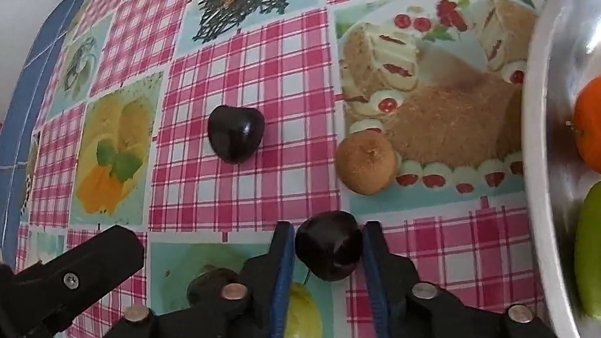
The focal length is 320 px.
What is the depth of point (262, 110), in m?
0.170
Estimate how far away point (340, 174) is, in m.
0.125
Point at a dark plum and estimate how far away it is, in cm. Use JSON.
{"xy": [330, 241], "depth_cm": 11.6}
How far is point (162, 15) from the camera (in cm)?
24.4
